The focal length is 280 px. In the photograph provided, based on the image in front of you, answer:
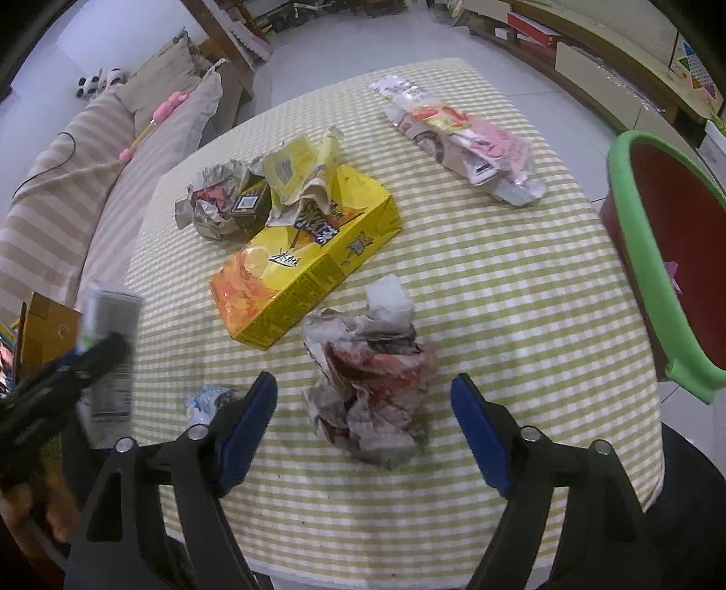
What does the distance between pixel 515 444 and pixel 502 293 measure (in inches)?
4.35

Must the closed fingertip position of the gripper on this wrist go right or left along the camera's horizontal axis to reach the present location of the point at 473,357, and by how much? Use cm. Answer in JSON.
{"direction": "right", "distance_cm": 6.4}

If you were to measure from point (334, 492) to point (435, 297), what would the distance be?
0.140 meters

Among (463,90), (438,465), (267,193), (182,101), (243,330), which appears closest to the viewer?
(438,465)

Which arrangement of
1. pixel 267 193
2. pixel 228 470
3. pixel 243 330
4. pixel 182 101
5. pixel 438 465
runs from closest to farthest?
1. pixel 228 470
2. pixel 438 465
3. pixel 243 330
4. pixel 267 193
5. pixel 182 101

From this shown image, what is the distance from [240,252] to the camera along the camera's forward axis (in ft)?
0.598

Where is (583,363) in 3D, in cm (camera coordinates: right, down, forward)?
(13.4, 3.5, 12.8)

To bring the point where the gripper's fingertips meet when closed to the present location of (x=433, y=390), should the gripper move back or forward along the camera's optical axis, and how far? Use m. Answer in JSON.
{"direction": "forward", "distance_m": 0.023}

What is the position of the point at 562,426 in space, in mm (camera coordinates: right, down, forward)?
(118, 71, 121)

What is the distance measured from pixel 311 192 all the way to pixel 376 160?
0.370 ft

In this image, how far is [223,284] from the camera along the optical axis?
17.6 centimetres

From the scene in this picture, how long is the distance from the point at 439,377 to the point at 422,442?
0.129 feet

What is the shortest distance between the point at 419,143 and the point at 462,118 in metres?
0.052

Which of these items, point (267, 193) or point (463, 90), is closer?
point (267, 193)

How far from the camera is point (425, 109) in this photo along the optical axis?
0.172 metres

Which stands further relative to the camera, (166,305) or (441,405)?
(166,305)

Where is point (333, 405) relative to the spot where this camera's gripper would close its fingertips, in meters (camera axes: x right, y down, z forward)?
(-0.015, 0.013, 0.003)

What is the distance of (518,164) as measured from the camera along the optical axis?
0.494 feet

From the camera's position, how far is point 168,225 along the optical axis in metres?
0.300

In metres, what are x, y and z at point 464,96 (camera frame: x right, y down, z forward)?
(0.111, -0.227, 0.224)

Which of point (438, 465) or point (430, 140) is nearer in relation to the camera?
point (438, 465)

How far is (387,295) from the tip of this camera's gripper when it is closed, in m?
0.045

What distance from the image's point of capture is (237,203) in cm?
17.8

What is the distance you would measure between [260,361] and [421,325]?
0.116 metres

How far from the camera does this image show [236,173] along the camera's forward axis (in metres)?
0.206

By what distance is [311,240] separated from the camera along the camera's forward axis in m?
0.172

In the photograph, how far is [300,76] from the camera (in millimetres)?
1317
